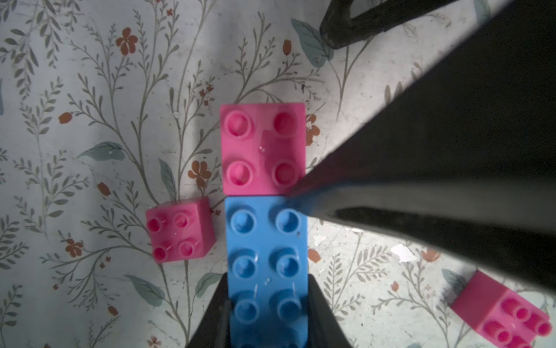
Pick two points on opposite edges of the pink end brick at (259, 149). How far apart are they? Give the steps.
True size ≈ 3.0 cm
Opposite edges: (222, 150), (305, 148)
Size in the image = √((305 - 222)² + (150 - 148)²) = 83 px
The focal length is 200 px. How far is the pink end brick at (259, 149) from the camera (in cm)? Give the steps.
Depth = focal length · true size / size in the image = 200 · 3.0 / 83 = 7.2 cm
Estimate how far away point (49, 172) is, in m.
0.135
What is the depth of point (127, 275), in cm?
14.0
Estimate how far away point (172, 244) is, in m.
0.116
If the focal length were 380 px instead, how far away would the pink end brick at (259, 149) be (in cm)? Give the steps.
Depth = focal length · true size / size in the image = 380 · 3.0 / 83 = 13.7 cm
